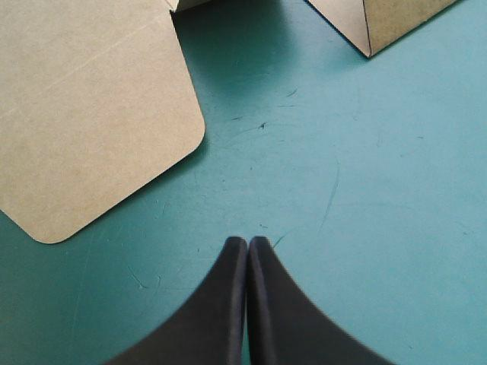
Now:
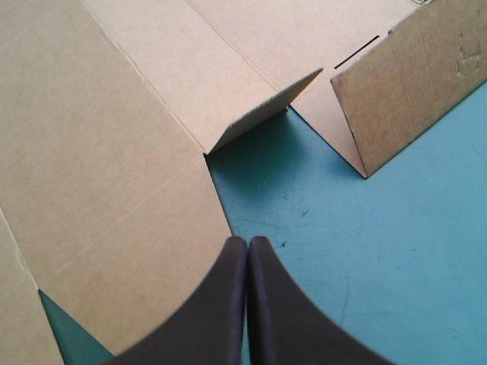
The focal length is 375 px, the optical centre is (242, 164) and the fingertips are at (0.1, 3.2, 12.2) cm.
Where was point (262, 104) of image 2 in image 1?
out of view
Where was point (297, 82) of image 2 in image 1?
out of view
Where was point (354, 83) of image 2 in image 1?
out of view
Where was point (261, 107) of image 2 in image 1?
out of view
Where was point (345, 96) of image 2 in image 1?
out of view
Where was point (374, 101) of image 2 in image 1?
out of view
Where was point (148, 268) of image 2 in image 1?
[88, 138]
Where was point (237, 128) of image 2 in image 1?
out of view
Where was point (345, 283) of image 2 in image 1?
[334, 169]
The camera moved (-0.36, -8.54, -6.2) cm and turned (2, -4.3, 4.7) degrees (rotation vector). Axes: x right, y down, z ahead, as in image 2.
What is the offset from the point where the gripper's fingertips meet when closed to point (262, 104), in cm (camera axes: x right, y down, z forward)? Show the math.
In image 1: out of view, so can't triangulate
Estimated depth: about 28.4 cm
Right of the camera = (x - centre x) * depth / focal length = (262 - 242) * 28.4 / 375 = 1.5 cm
Down from the camera = (y - centre y) * depth / focal length = (104 - 164) * 28.4 / 375 = -4.5 cm
Offset = (right, down, depth) - fingertips = (1.5, -4.5, 28.4) - (0.1, 3.2, 12.2) = (1.4, -7.7, 16.2) cm
Between the fingers? no
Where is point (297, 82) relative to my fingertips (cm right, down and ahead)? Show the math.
In image 1: out of view, so can't triangulate
Estimated depth: about 28.7 cm
Right of the camera = (x - centre x) * depth / focal length = (297 - 242) * 28.7 / 375 = 4.2 cm
Down from the camera = (y - centre y) * depth / focal length = (82 - 164) * 28.7 / 375 = -6.3 cm
Offset = (right, down, depth) - fingertips = (4.2, -6.3, 28.7) - (0.1, 3.2, 12.2) = (4.1, -9.5, 16.5) cm
Between the fingers? no
